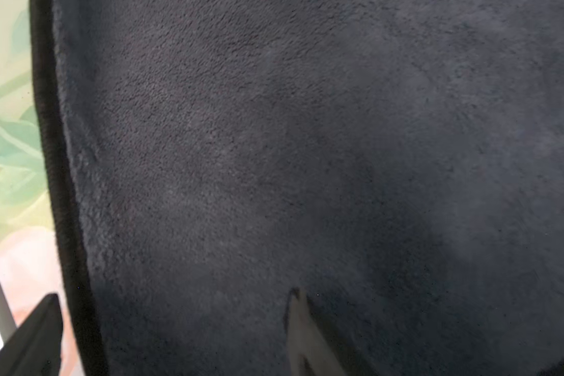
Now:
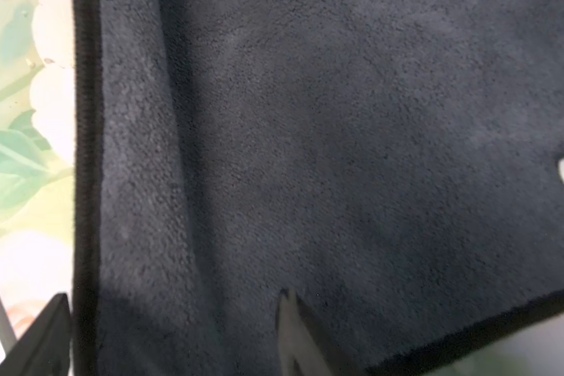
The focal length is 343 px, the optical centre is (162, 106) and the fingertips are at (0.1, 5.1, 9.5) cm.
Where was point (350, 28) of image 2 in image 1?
[395, 33]
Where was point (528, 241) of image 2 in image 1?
out of view
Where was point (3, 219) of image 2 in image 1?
[12, 215]
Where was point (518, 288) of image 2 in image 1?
out of view
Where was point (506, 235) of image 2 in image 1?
out of view
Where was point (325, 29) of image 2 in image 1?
[368, 35]
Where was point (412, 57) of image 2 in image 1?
[464, 61]
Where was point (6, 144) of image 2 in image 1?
[17, 136]
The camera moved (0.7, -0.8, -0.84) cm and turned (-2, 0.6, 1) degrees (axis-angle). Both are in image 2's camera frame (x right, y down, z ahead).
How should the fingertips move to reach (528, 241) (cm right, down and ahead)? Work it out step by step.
Match in image 1: out of view, so can't triangulate
Estimated depth ≈ 13.0 cm
Right of the camera ≈ 13.9 cm
Down from the camera ≈ 4.8 cm
Offset = (right, down, depth) - fingertips = (13.9, 4.8, 13.0) - (0.1, 5.1, 9.5) = (13.8, -0.3, 3.5) cm
Between the fingers? no
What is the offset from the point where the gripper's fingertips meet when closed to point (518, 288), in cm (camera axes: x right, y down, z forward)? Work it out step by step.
Match in image 1: out of view, so can't triangulate
Estimated depth ≈ 12.7 cm
Right of the camera ≈ 13.3 cm
Down from the camera ≈ 6.3 cm
Offset = (right, down, depth) - fingertips = (13.3, 6.3, 12.7) - (0.1, 5.1, 9.5) = (13.2, 1.2, 3.2) cm
Between the fingers? no
